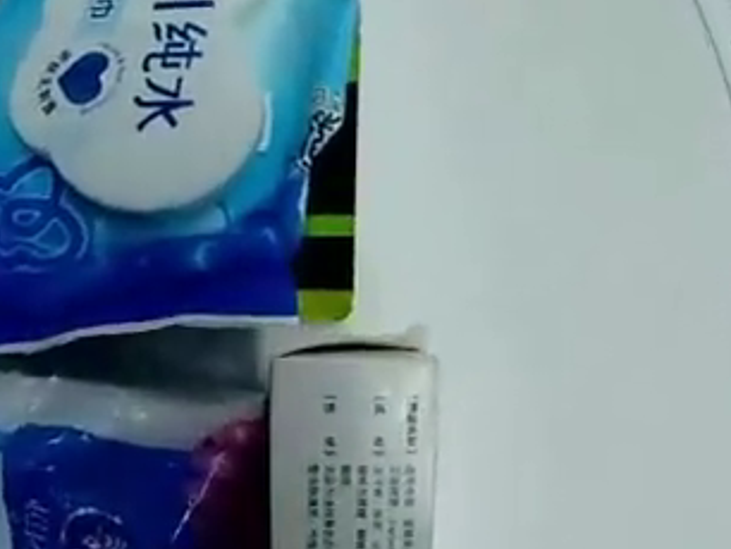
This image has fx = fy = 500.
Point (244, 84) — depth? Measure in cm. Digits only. 11.8
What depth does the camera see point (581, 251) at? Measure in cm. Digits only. 16.4
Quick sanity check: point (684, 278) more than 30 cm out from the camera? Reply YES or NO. NO
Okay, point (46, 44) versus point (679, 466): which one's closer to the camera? point (46, 44)
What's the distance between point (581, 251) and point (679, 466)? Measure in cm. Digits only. 9.3
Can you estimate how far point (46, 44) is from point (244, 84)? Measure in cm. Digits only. 6.2
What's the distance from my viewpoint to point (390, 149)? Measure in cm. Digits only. 15.7
